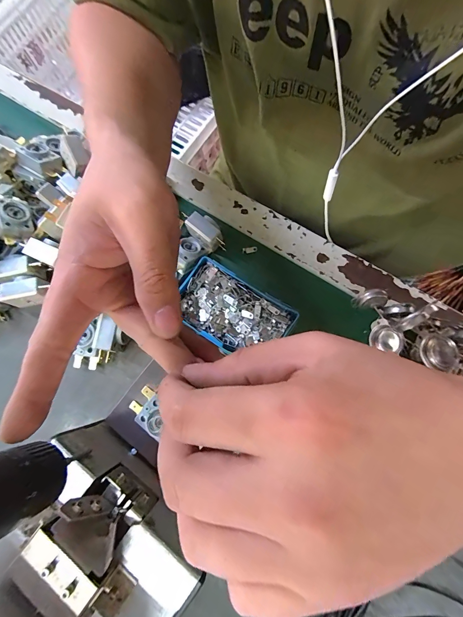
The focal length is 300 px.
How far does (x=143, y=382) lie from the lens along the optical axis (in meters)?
0.255

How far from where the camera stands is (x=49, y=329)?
0.134m

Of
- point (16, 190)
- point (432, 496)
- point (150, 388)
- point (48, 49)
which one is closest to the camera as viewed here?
point (432, 496)

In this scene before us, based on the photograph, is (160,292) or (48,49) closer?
(160,292)

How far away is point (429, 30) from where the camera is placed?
0.168 metres

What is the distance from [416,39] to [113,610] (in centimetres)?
36.9

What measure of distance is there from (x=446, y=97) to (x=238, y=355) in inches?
7.93

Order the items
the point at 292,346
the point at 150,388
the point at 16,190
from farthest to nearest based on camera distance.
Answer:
the point at 16,190, the point at 150,388, the point at 292,346

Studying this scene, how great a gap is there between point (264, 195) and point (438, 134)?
192 mm

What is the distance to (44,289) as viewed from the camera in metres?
0.282

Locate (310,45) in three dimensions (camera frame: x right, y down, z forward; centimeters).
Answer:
(5.5, -18.2, 21.0)

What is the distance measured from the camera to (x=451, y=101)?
184 mm

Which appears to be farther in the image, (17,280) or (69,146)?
(69,146)

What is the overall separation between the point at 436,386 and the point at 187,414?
0.089 meters

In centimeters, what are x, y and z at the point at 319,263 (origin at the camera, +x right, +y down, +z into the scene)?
(9.3, -4.8, 32.1)

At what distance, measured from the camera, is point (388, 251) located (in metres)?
0.344

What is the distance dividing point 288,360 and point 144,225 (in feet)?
0.292

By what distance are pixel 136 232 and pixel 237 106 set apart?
0.894 feet

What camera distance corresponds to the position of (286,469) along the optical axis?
0.091 m

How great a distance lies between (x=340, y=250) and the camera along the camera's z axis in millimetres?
322

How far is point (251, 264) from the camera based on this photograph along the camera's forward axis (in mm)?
330

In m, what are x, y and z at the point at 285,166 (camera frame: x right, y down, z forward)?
(0.056, -0.146, 0.312)

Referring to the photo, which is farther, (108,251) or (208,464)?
(108,251)
